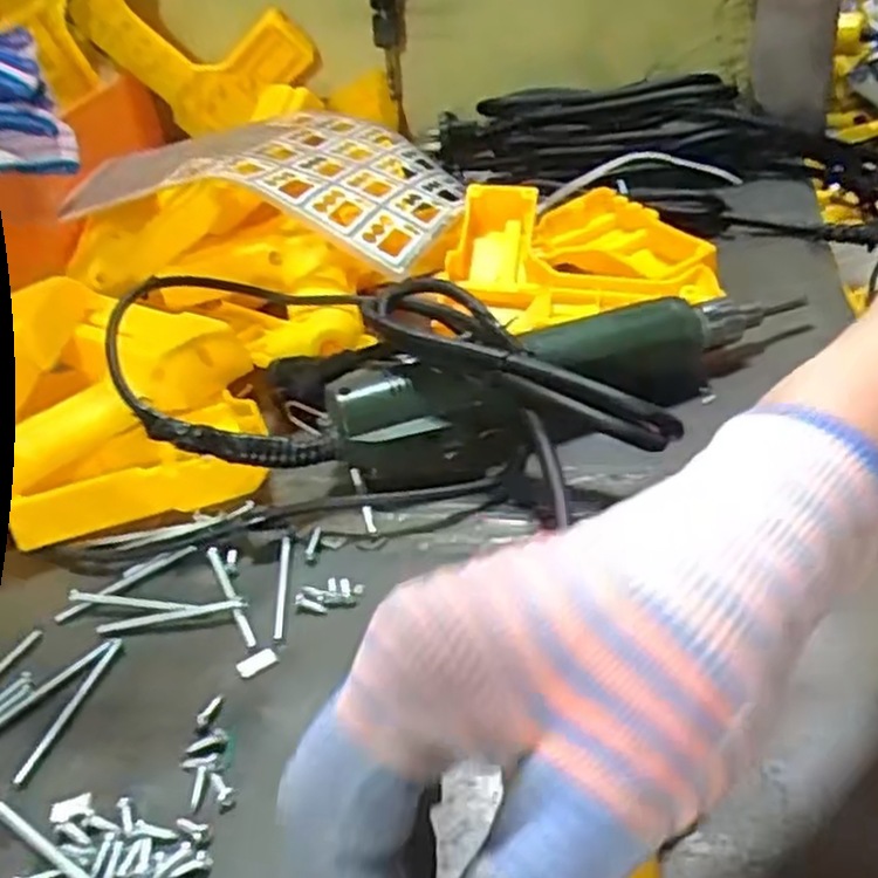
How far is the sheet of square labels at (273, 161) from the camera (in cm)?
58.2
